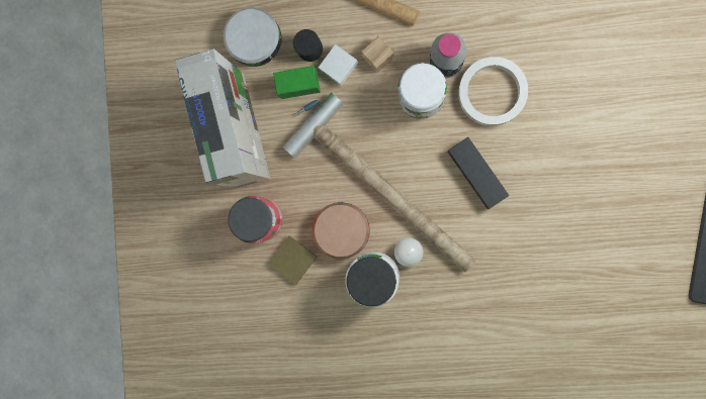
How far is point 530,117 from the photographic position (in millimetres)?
1231

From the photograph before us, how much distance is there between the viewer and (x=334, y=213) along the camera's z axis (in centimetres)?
121.4

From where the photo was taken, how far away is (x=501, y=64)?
47.70 inches

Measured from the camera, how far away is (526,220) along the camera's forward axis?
1228mm

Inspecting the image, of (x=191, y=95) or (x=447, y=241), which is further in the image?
(x=447, y=241)

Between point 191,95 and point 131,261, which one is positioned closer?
point 191,95

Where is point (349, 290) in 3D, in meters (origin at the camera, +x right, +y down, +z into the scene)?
(-0.005, 0.127, 1.144)

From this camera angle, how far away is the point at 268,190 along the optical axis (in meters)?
1.257

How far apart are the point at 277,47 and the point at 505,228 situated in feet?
1.436

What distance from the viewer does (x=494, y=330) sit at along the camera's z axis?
122.8 centimetres

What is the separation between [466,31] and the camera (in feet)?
4.068

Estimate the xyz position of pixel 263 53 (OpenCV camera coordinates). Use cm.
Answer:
(-13.4, -22.0, 122.6)

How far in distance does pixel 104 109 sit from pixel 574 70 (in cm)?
125.7

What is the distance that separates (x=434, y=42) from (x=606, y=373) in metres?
0.545

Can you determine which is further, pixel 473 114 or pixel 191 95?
pixel 473 114

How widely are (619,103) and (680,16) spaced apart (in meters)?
0.153

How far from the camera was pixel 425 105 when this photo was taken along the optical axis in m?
1.134
